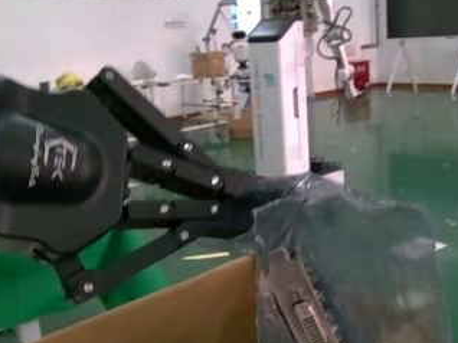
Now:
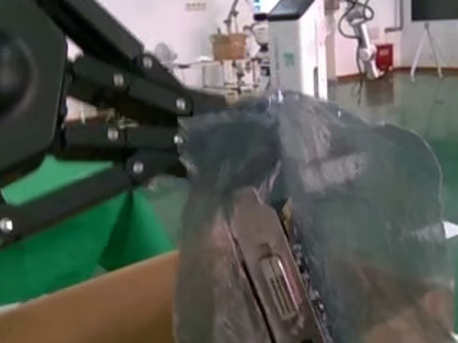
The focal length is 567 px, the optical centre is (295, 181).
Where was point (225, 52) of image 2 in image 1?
[204, 70]
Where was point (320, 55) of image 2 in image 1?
[299, 76]
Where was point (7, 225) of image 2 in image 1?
[89, 287]
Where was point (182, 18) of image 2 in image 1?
[160, 35]
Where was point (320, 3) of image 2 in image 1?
[299, 25]
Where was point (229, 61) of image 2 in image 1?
[208, 79]
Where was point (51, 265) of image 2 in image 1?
[43, 290]
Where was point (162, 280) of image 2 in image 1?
[170, 310]
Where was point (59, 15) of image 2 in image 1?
[117, 109]
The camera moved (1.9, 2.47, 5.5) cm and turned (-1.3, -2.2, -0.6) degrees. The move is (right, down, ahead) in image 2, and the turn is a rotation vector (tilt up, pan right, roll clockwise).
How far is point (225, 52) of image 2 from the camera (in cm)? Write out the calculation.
Match in image 1: (204, 70)
Lens distortion: small
Without the rotation = (204, 70) rotated by (1.3, 2.2, 0.6) degrees = (227, 56)
Parallax in y = 56 - 52 = 4 px, too small to triangulate
Depth ≈ 580.8 cm
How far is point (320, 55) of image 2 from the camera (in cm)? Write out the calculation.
Match in image 1: (299, 76)
Lens distortion: small
Without the rotation = (299, 76) rotated by (1.3, 2.2, 0.6) degrees = (322, 63)
Parallax in y = 63 - 55 = 8 px, too small to triangulate
Depth ≈ 326.4 cm
